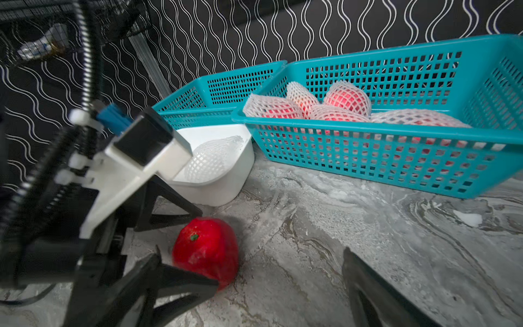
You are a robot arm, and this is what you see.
hand move to the teal plastic basket at (458, 77): 33.2 centimetres to the right, 6.6 centimetres up, 26.3 centimetres forward
